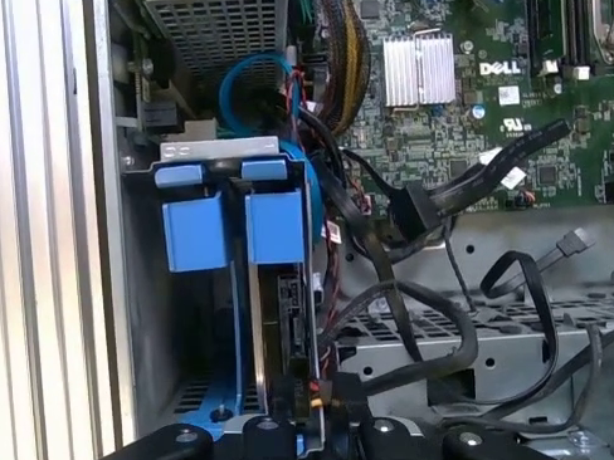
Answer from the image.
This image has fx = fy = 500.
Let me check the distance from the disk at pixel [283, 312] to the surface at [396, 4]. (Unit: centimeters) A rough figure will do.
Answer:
23
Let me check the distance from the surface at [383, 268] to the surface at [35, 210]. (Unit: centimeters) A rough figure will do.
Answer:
25
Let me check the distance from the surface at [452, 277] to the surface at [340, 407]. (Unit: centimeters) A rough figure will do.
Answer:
22
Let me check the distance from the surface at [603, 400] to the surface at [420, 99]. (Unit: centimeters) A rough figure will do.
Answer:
19
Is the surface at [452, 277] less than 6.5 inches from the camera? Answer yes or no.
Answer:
no
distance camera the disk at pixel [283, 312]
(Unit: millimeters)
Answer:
192
